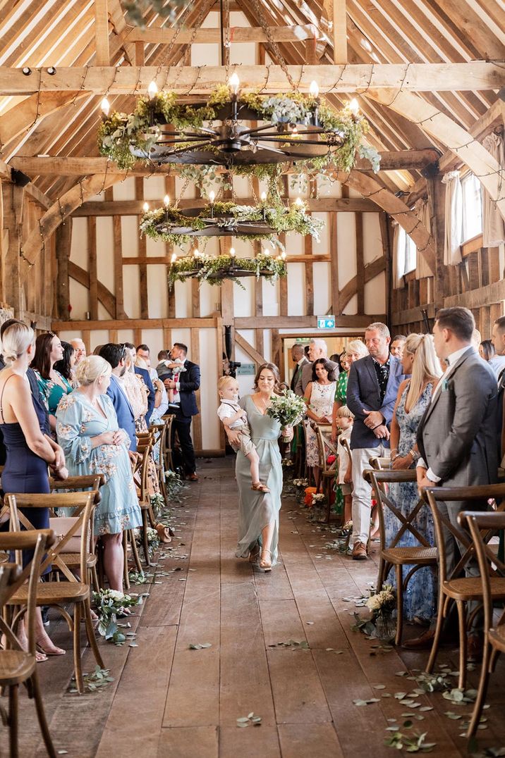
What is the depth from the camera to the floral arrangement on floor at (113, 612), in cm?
510.0
